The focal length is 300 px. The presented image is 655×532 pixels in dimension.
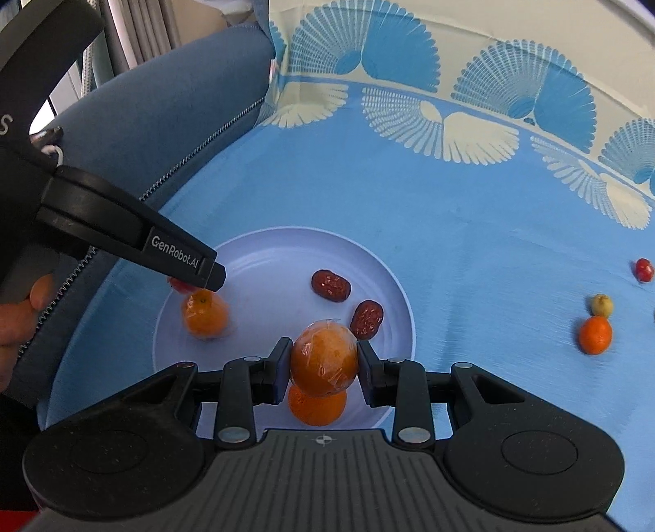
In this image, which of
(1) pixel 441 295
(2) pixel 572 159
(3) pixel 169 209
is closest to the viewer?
(1) pixel 441 295

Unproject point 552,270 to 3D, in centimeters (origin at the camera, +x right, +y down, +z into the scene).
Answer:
(24.3, -0.4, 26.2)

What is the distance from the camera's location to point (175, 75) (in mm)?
314

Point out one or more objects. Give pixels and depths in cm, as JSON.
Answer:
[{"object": "plate", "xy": [266, 254], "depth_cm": 27.8}]

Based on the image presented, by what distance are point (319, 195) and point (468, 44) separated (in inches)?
14.55

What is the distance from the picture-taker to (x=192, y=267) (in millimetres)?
126

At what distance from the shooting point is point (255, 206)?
33.7cm

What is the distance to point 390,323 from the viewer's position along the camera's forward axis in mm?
229

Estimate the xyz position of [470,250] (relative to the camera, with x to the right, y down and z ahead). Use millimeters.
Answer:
(147, -24, 286)

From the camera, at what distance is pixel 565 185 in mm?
341

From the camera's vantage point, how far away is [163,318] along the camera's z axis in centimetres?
22.6

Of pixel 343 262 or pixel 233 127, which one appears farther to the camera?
pixel 233 127

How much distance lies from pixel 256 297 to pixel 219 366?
6.7cm

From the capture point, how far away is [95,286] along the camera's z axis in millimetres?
249

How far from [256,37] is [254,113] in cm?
16.3

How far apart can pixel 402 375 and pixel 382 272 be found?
0.16 m

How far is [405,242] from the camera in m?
0.30
